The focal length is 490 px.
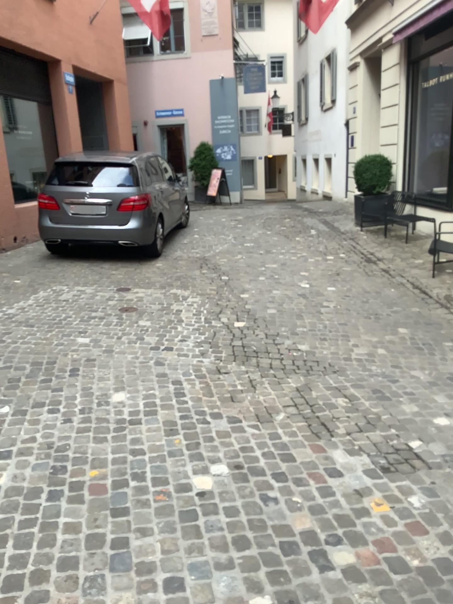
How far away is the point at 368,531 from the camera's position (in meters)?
2.24

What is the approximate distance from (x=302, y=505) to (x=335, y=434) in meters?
0.72

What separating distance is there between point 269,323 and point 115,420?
219cm

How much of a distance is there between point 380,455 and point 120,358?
2101 mm

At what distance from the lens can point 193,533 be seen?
2.16m

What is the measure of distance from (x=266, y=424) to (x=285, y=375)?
2.54 feet

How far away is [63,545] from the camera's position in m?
2.05

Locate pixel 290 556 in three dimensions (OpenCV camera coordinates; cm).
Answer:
(27, 110, 208)

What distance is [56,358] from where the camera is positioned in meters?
3.92

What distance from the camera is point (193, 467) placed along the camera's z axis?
8.61 feet

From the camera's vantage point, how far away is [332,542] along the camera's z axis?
7.11 feet

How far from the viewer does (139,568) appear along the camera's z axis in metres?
1.97

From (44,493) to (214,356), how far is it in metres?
1.95

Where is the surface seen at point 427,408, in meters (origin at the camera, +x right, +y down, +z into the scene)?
(1.37, 0.77, 3.37)

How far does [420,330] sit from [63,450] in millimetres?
3567

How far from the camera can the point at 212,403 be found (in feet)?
11.0

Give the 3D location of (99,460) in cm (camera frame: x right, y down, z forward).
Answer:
(-67, 88, 264)

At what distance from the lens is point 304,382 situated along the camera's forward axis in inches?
146
